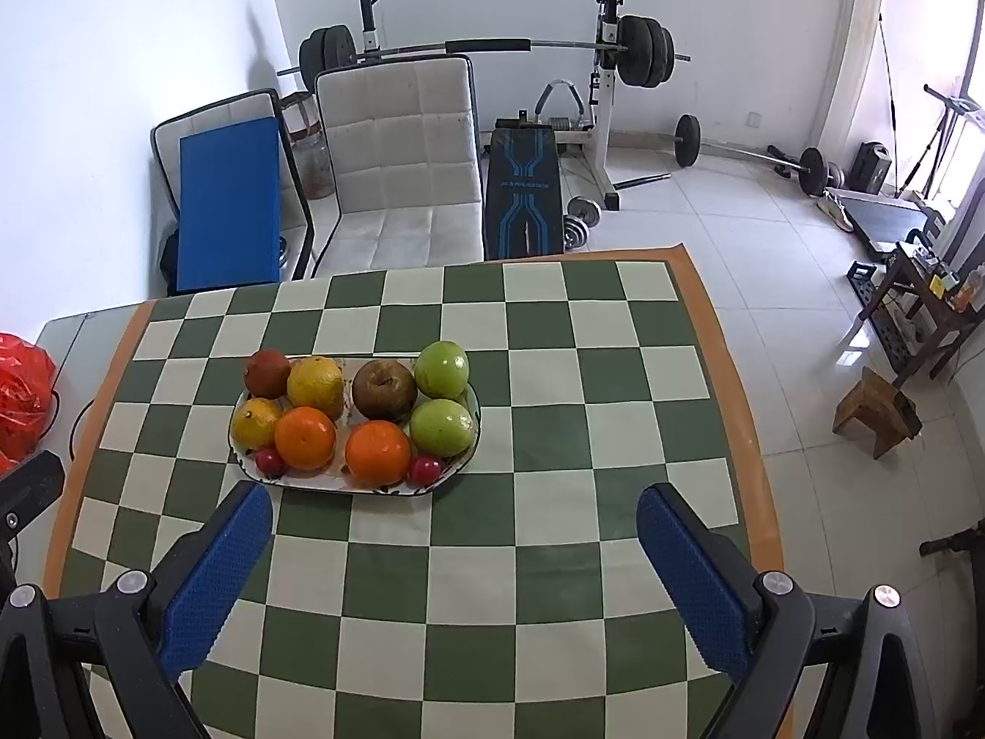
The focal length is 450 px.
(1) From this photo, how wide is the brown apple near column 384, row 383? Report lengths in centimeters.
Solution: Close to 6.5 centimeters.
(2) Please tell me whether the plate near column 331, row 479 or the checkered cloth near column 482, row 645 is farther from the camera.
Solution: The plate is more distant.
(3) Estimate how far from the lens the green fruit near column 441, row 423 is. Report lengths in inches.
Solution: The green fruit near column 441, row 423 sits about 16.0 inches away.
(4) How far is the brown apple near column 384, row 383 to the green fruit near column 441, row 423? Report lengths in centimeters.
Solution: That's roughly 7.0 centimeters.
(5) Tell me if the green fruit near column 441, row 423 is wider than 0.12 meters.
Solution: no
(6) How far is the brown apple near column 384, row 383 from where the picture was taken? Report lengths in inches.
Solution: It's 17.1 inches away.
